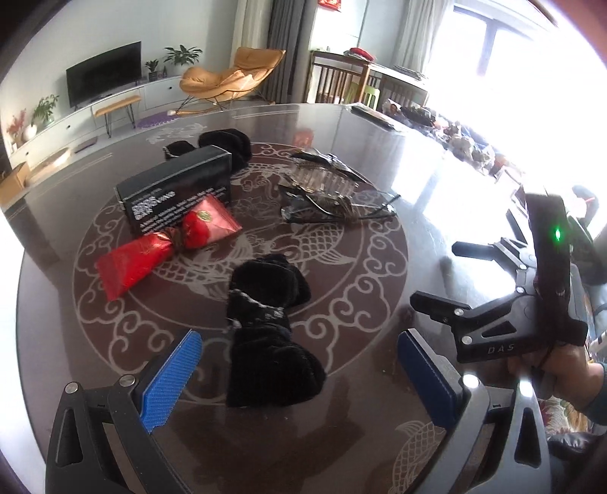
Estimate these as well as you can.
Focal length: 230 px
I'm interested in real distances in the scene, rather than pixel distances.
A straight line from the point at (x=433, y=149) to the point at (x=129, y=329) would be 701 mm long.
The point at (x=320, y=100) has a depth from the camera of 2064 mm.
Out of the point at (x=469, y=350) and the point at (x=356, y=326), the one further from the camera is the point at (x=356, y=326).
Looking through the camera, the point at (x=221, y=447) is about 106 mm away.
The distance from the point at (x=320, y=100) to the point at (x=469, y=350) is 2651 mm.
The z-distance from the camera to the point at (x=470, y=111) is 1751 mm.
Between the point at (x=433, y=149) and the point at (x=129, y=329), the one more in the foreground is the point at (x=129, y=329).
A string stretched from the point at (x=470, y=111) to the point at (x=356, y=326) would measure 3126 mm.
